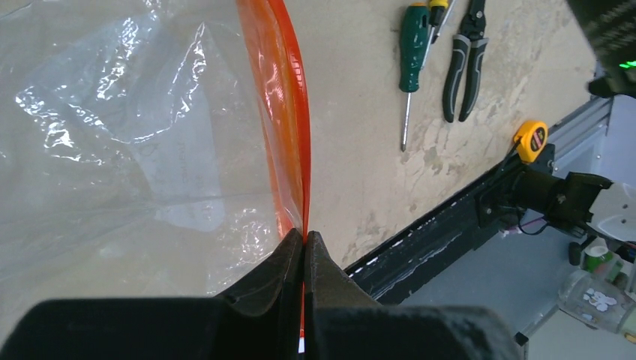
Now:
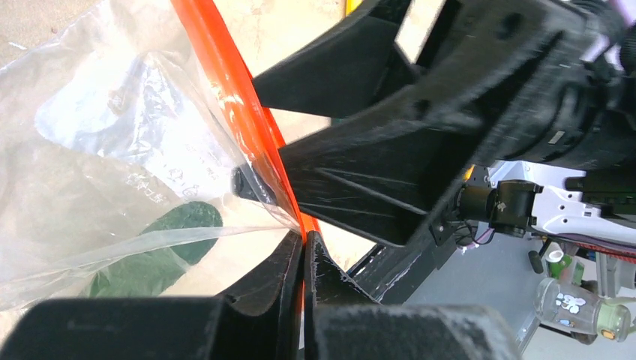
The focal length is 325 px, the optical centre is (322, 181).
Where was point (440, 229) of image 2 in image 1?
[488, 211]
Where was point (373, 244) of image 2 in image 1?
[417, 216]
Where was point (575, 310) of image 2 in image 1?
[603, 309]
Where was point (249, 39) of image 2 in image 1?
out of view
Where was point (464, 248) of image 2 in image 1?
[506, 232]
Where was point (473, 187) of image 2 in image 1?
[535, 172]
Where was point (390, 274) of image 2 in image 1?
[425, 249]
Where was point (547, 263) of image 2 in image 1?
[585, 256]
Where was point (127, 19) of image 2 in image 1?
out of view
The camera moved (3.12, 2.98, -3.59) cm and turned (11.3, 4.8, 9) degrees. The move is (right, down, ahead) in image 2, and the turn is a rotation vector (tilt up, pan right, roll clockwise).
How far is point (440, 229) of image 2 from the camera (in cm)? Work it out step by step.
In image 1: (488, 211)
Lens distortion: small
With the camera's turn undone = (488, 211) rotated by (-11.3, -4.8, -9) degrees = (467, 250)
Parallax in x = 467 - 440 = 27 px
Pixels from centre = 467 - 322 = 145 px
Depth = (focal length * move right - pixels from centre * move ahead) / parallax = (325 * 3.12 - 145 * (-3.59)) / 27 = (1014 - (-520.55)) / 27 = 1534.55 / 27 = 56.8 cm
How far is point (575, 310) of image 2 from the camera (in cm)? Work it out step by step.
In image 1: (603, 309)
Lens distortion: small
With the camera's turn undone = (603, 309) rotated by (-11.3, -4.8, -9) degrees = (601, 331)
Parallax in x = 601 - 575 = 26 px
Pixels from centre = 601 - 322 = 279 px
Depth = (focal length * move right - pixels from centre * move ahead) / parallax = (325 * 3.12 - 279 * (-3.59)) / 26 = (1014 - (-1001.61)) / 26 = 2015.61 / 26 = 77.5 cm
